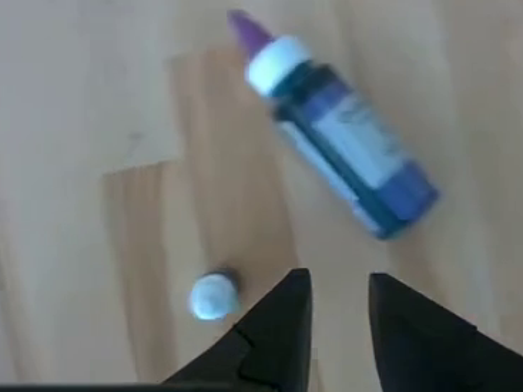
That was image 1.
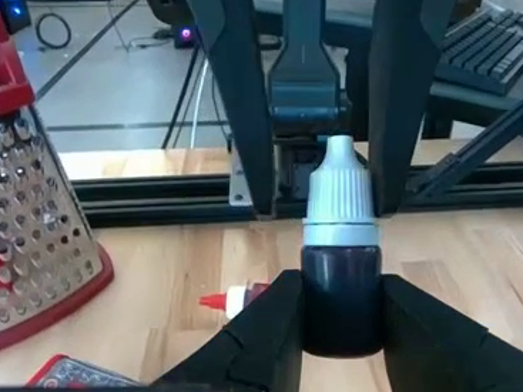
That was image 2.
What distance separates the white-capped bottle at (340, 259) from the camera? 9.7 cm.
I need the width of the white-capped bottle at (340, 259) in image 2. 1.6 cm.
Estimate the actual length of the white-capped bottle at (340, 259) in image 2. 5.0 cm.
